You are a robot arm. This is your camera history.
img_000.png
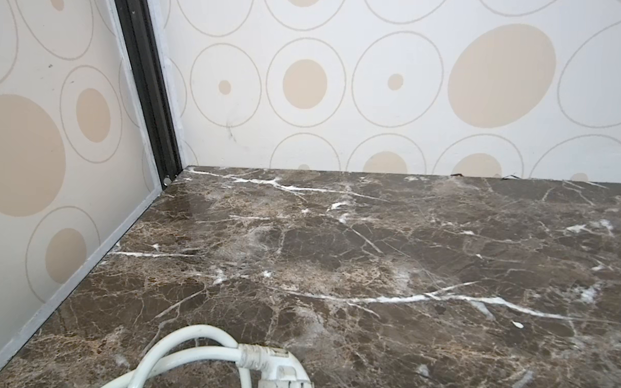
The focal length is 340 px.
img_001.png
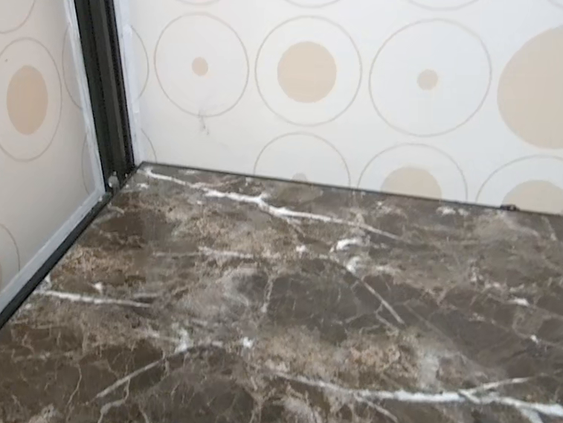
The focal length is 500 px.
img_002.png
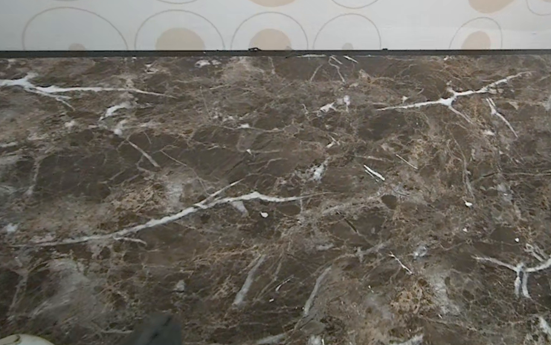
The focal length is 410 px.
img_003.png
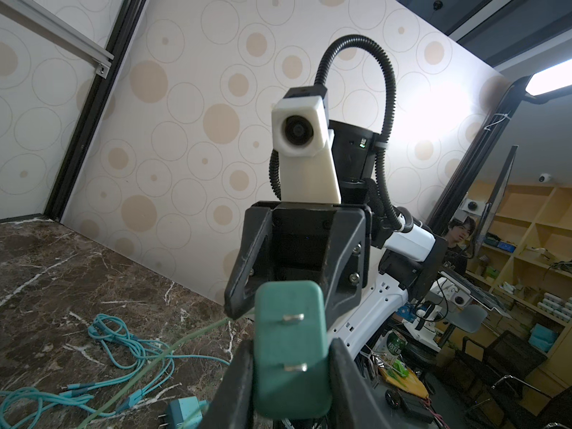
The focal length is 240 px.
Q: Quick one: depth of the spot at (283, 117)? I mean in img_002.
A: I'd estimate 46.5 cm.
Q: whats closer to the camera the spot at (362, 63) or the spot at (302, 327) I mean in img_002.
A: The spot at (302, 327) is nearer the lens.
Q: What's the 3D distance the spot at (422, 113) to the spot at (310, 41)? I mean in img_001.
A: About 12.5 cm, straight-line.
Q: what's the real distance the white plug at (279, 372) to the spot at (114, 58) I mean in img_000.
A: Straight line: 41.9 cm.
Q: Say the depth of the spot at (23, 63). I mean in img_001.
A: That's 40.8 cm.
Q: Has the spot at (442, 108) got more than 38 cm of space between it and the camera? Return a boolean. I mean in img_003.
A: True
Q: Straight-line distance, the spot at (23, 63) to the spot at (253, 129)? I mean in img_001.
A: Estimated: 23.7 cm.
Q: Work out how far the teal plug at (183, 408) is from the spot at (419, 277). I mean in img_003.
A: Straight line: 45.3 cm.
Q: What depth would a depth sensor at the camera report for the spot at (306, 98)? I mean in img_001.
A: I'd say 50.6 cm.
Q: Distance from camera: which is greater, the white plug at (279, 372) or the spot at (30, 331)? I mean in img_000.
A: It's the spot at (30, 331).
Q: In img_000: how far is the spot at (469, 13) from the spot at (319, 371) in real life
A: approx 38.8 cm
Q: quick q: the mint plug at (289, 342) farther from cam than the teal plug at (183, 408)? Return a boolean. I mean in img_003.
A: False
